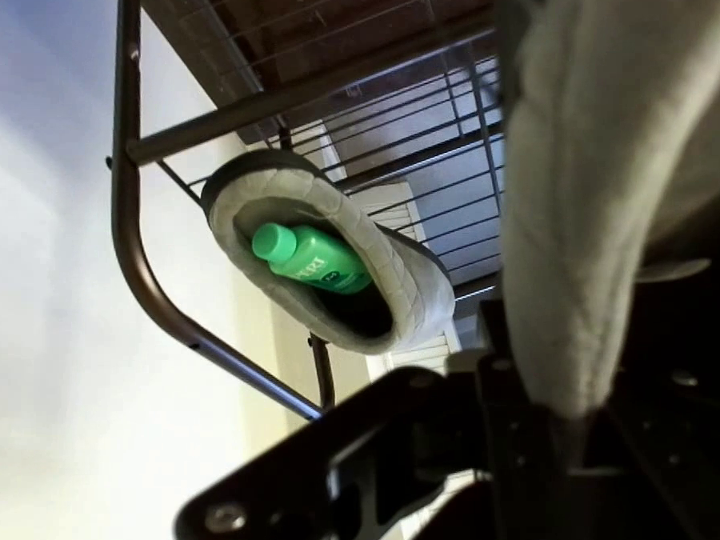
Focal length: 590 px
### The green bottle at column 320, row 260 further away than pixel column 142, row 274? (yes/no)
Yes

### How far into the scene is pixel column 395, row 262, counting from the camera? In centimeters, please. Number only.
39.2

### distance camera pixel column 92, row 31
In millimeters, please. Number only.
1009

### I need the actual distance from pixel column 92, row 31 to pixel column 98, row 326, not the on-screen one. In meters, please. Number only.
0.517

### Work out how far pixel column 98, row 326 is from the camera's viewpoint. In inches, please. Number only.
32.0

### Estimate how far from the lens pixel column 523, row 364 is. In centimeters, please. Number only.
11.8

